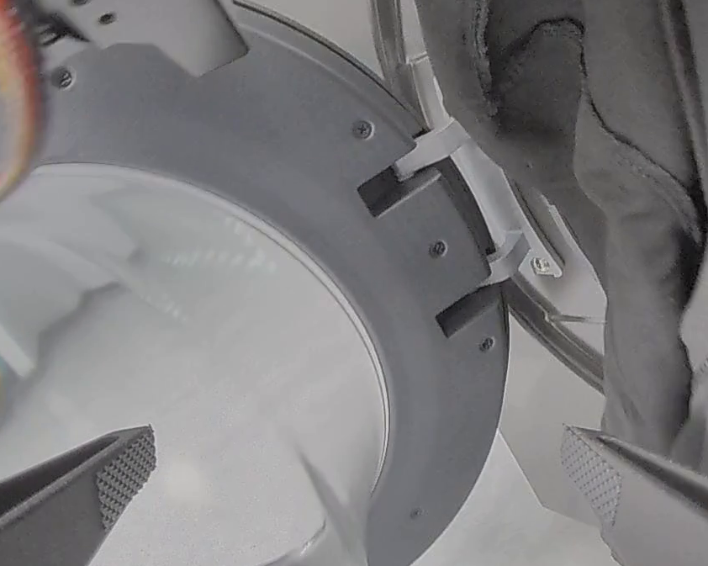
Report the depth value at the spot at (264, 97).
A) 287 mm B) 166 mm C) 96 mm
B)
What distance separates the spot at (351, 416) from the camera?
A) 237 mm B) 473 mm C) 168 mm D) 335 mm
A)
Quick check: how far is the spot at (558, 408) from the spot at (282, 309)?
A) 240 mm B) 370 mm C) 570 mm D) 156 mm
A)
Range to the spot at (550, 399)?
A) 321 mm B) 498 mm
A)
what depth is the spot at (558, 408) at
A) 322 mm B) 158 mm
A)
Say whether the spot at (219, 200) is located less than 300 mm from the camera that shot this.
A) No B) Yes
B)
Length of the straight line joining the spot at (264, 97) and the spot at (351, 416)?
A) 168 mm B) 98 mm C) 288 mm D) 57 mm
A)
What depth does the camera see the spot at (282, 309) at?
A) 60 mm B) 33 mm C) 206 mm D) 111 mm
C)
